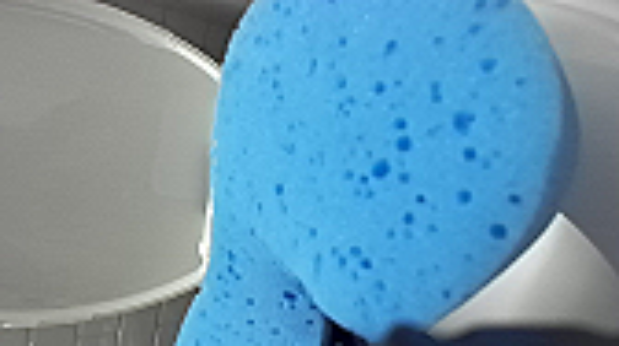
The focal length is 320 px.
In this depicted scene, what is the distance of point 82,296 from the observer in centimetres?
37.4

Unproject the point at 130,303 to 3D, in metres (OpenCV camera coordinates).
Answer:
(-0.203, 0.153, 0.383)

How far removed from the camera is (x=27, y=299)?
35.2cm

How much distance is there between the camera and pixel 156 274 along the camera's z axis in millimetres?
406

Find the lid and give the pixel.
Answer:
(93, 167)

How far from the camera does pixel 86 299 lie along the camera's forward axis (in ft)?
1.227

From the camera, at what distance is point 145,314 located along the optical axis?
719 millimetres

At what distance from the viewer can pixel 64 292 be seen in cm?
36.9

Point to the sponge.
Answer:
(388, 167)

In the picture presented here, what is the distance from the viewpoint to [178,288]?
403 millimetres

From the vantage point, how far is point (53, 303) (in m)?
0.361
